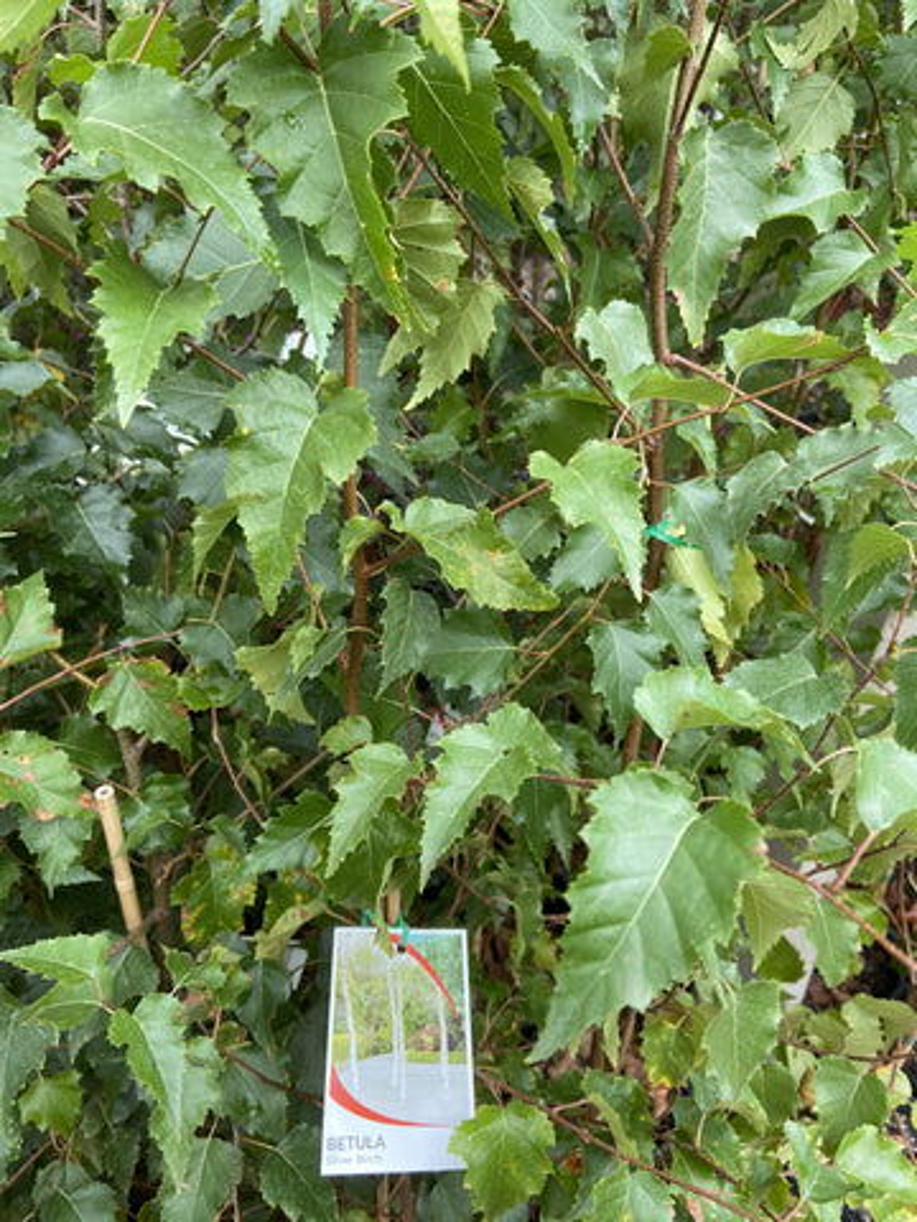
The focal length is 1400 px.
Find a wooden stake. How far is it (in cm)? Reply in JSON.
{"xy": [120, 861], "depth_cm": 79.4}
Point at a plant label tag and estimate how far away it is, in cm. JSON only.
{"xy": [396, 1052], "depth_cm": 73.2}
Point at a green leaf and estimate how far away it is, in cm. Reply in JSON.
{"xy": [332, 141], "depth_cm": 57.8}
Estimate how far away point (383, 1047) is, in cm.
73.3
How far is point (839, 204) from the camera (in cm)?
77.1
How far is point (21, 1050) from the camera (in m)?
0.776
